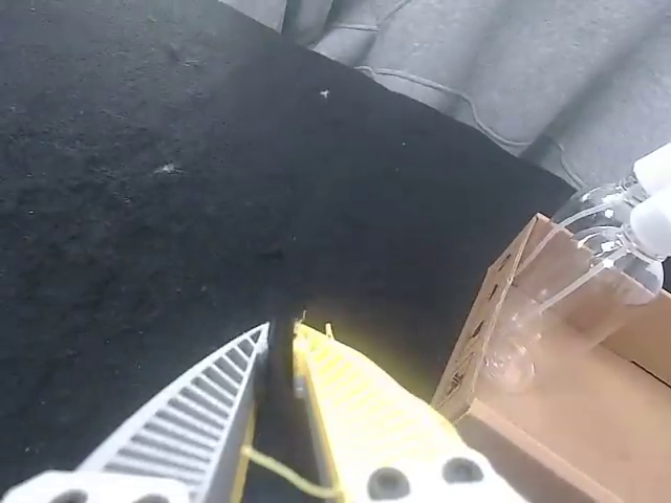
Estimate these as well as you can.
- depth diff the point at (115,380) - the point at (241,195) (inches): -3.7
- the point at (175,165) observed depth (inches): 11.8
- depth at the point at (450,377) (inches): 8.8
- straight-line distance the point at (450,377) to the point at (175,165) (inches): 8.1
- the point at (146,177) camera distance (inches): 11.2
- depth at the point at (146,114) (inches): 12.6
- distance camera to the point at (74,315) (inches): 8.6
